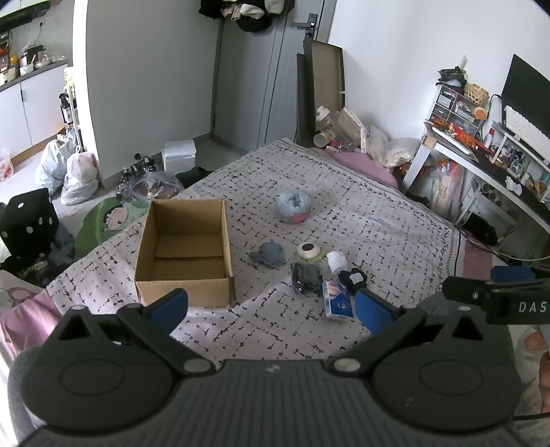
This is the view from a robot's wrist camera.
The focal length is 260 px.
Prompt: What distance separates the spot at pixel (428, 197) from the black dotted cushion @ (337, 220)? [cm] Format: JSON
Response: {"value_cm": null}

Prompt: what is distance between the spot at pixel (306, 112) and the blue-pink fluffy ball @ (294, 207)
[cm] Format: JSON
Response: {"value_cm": 56.1}

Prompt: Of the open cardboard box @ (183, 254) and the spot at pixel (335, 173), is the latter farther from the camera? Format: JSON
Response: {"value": true}

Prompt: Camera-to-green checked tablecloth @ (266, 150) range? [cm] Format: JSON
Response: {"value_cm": null}

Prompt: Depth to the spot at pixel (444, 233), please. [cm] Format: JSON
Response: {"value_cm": 65.5}

